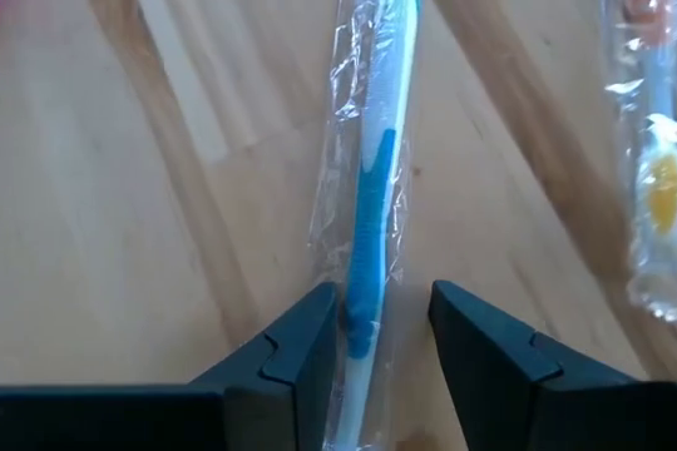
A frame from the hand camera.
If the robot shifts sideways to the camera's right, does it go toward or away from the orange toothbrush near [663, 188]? toward
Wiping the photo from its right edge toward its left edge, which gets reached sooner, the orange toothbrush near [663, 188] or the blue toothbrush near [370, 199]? the orange toothbrush
